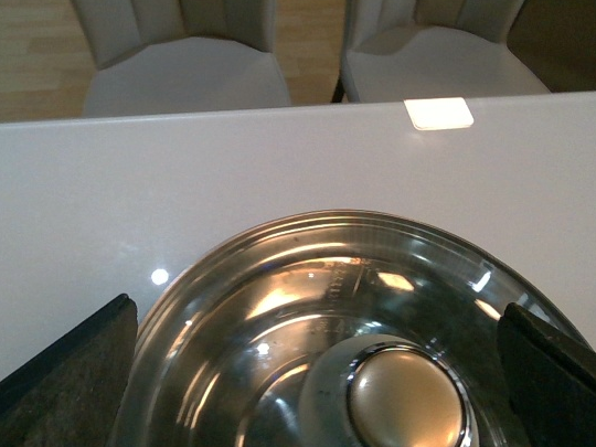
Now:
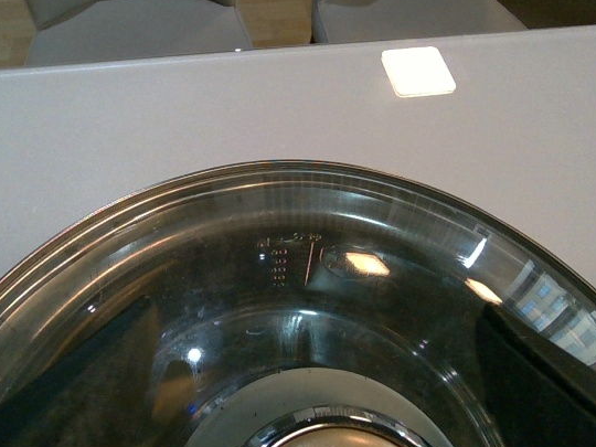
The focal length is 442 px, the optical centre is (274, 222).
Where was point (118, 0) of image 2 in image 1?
[168, 44]
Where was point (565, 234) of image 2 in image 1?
[557, 268]
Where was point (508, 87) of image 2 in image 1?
[514, 143]
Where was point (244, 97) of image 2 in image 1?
[294, 146]
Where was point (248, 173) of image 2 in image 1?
[324, 217]
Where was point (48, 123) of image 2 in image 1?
[136, 162]
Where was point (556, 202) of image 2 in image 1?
[551, 241]
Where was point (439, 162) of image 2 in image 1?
[455, 205]
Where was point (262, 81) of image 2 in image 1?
[309, 132]
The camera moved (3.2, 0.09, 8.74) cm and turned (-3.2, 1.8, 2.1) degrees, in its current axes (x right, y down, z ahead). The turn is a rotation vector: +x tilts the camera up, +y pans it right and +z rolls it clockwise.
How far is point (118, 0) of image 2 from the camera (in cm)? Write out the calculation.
In image 1: (168, 44)
Lens distortion: small
Without the rotation = (168, 44) rotated by (3.2, -1.8, -2.1) degrees = (143, 17)
Shift in x = 143 - 118 = 25 px
Pixels from centre = 143 - 274 = -131 px
Depth = (focal length * move right - pixels from centre * move ahead) / shift = (442 * 3.2 - (-131) * 8.74) / 25 = (1414.4 - (-1144.94)) / 25 = 2559.34 / 25 = 102.4 cm
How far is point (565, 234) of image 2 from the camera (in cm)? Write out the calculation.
In image 1: (557, 268)
Lens distortion: small
Without the rotation = (557, 268) rotated by (3.2, -1.8, -2.1) degrees = (538, 233)
Shift in x = 538 - 565 = -27 px
Pixels from centre = 538 - 274 = 264 px
Depth = (focal length * move right - pixels from centre * move ahead) / shift = (442 * 3.2 - 264 * 8.74) / (-27) = (1414.4 - 2307.36) / (-27) = -892.96 / (-27) = 33.1 cm
